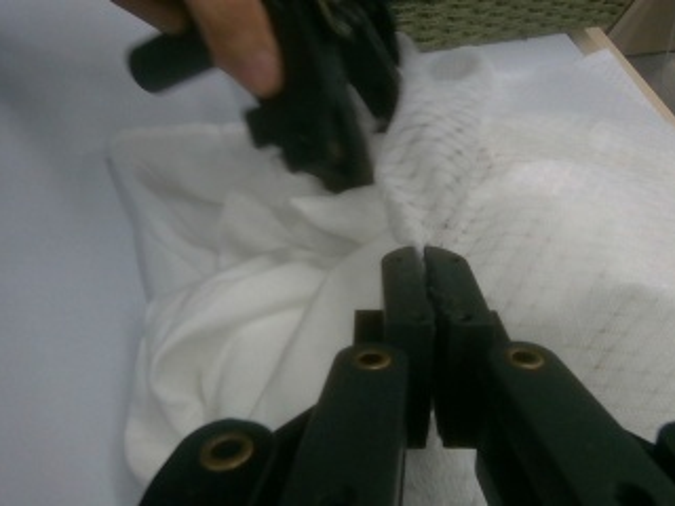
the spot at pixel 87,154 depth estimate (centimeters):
26
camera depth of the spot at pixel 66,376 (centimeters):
21
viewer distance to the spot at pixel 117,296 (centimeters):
23
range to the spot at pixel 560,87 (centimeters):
37
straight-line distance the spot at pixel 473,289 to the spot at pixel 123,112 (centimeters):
26
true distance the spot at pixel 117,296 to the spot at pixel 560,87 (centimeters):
37
